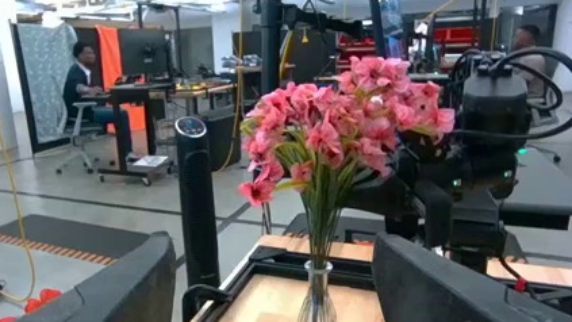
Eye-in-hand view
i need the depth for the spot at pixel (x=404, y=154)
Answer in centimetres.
Roughly 51.7 cm
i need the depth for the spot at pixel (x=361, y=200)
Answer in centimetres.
Roughly 50.7 cm
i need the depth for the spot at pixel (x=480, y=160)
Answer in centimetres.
Roughly 50.9 cm
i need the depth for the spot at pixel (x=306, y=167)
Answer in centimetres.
Roughly 44.4 cm
